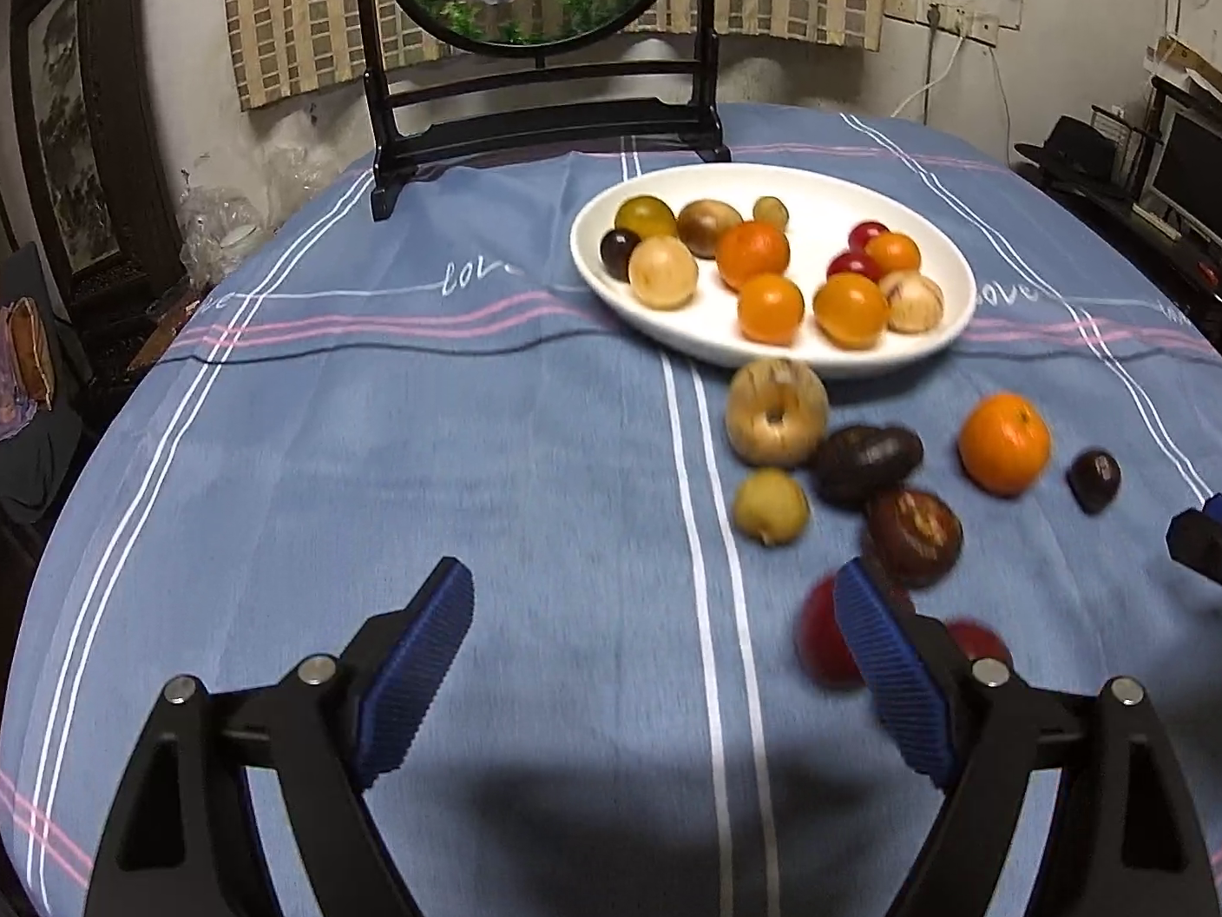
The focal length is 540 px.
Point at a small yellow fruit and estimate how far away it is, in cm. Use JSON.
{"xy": [770, 506], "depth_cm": 18.8}
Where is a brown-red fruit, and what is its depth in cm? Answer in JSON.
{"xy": [915, 537], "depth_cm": 17.3}
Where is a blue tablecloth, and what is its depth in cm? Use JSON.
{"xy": [479, 432], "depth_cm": 23.9}
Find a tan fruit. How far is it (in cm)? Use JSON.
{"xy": [776, 412], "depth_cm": 21.2}
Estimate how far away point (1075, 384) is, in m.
0.26
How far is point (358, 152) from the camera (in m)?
1.03
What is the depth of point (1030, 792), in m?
0.11
